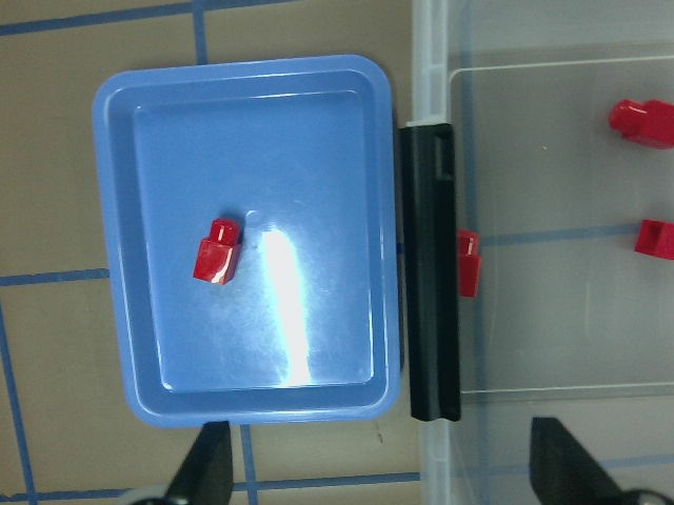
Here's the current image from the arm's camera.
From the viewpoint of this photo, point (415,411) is 29.9 cm away.
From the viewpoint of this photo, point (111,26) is 44.5 cm away.
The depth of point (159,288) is 47.7 cm.
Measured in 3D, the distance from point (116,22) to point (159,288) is 24.9 cm.
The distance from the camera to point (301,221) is 46.2 cm.
